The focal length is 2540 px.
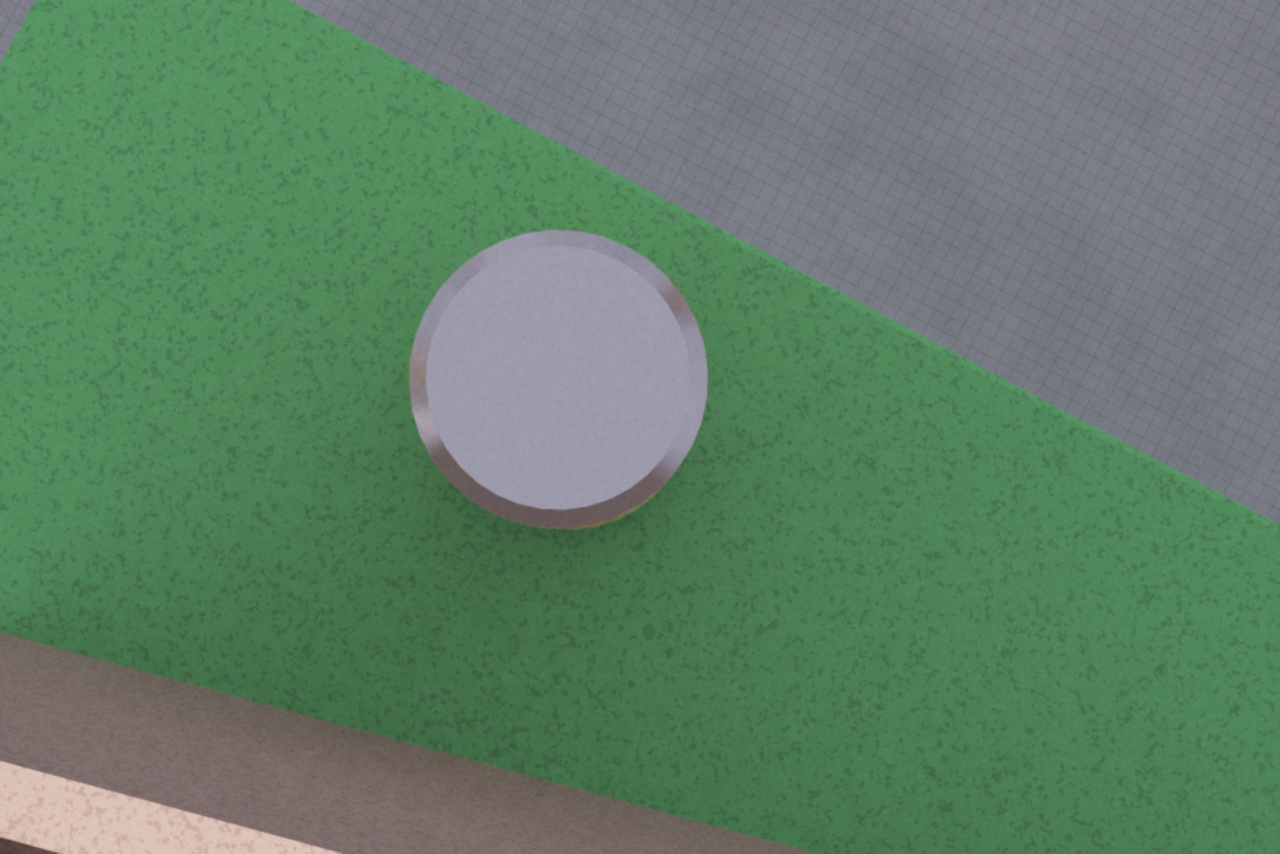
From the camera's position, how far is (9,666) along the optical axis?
603 millimetres

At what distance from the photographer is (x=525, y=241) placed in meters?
0.560

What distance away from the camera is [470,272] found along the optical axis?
558 millimetres

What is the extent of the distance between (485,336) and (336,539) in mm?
138

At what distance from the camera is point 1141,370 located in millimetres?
1331

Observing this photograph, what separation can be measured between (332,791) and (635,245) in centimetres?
20.2

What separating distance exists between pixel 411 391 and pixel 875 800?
19.3 cm

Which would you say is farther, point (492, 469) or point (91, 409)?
point (91, 409)

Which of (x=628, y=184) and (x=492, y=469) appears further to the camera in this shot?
(x=628, y=184)

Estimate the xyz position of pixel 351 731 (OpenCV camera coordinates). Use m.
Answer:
(-0.076, 0.080, 0.664)

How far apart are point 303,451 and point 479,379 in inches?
5.27

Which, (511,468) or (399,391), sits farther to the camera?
(399,391)

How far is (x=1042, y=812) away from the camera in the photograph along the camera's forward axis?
67.5 centimetres

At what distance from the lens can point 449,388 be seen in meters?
0.556

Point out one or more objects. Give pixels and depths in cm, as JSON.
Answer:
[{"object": "can", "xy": [558, 379], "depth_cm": 55.6}]

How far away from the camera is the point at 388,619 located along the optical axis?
0.675 m

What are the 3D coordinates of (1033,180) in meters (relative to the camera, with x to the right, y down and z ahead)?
(0.207, -0.130, 1.335)

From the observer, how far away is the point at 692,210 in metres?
1.333
